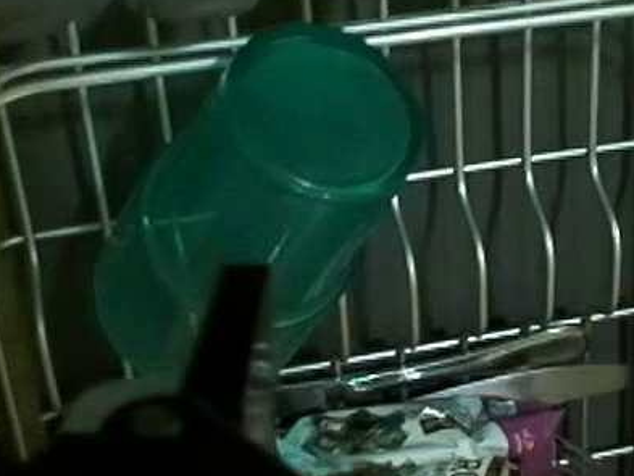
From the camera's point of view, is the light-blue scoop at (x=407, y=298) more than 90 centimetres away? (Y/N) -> no light-blue scoop in this image
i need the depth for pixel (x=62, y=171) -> 48.6 centimetres
